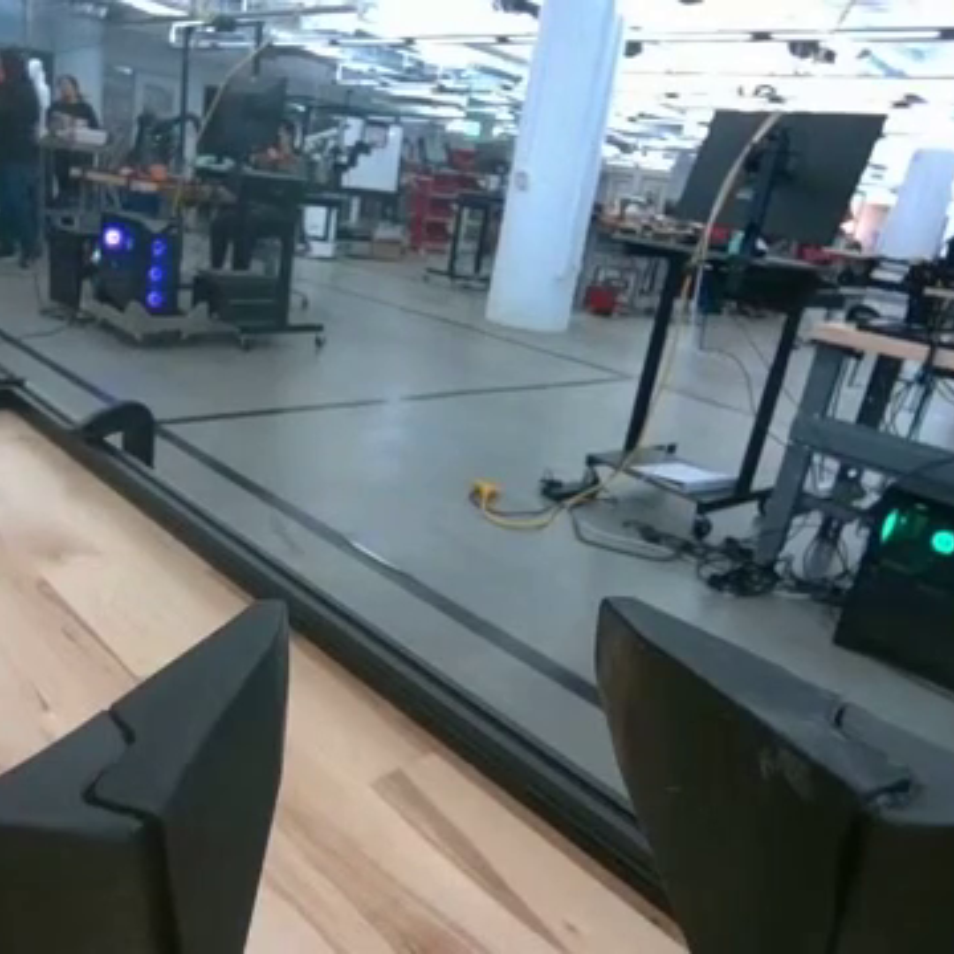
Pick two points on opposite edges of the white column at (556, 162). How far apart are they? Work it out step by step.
Physical size ≈ 51.2 cm
Edge pixels: (514, 154), (597, 170)
Size in pixels = √((597 - 514)² + (170 - 154)²) = 85 px
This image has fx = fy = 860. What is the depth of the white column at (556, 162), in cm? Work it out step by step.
Distance from the camera = focal length × physical size / size in pixels = 860 × 51.2 / 85 = 518.0 cm
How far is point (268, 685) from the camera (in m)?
0.090
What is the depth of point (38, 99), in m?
4.899
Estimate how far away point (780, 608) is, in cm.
288.9
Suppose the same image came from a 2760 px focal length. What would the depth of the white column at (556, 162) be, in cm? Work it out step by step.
Distance from the camera = focal length × physical size / size in pixels = 2760 × 51.2 / 85 = 1662.5 cm
